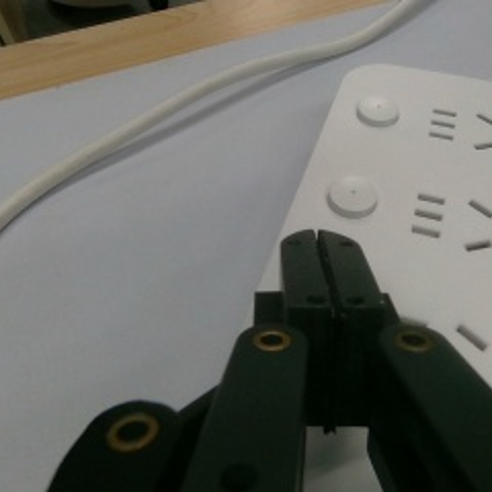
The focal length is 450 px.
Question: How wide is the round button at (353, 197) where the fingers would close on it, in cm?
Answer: 1.4cm

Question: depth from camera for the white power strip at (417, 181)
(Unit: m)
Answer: 0.135m

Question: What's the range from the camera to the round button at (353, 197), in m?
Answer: 0.129m

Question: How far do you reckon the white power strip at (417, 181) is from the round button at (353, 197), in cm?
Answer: 2.2cm

